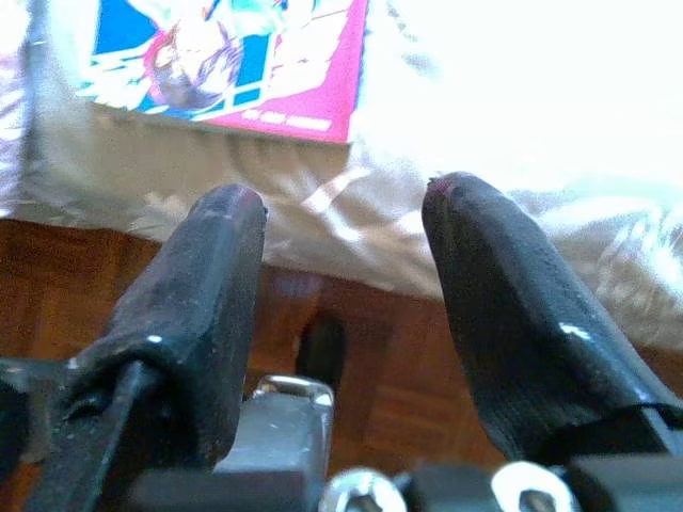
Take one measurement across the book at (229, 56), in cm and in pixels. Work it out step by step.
Physical size ≈ 16.7 cm
Opposite edges: (95, 40), (359, 73)
Size in pixels = √((359 − 95)² + (73 − 40)²) = 266 px
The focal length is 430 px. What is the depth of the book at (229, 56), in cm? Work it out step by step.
Distance = focal length × physical size ÷ size in pixels = 430 × 16.7 ÷ 266 = 27.0 cm
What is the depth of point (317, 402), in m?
0.371
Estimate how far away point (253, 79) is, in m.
0.264
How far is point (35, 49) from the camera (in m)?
0.262
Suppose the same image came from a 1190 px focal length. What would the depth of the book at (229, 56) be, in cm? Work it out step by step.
Distance = focal length × physical size ÷ size in pixels = 1190 × 16.7 ÷ 266 = 74.7 cm
